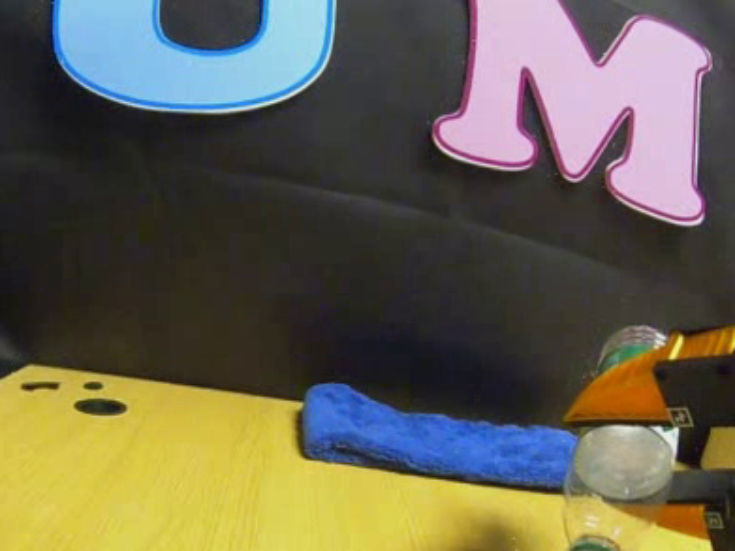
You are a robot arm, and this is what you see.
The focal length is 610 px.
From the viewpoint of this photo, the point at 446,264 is 68.4 centimetres away.
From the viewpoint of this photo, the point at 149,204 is 62.3 centimetres away.
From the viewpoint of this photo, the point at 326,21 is 60.7 centimetres away.
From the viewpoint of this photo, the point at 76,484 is 36.8 centimetres away.
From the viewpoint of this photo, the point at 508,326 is 70.6 centimetres away.
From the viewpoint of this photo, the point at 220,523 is 35.8 centimetres away.
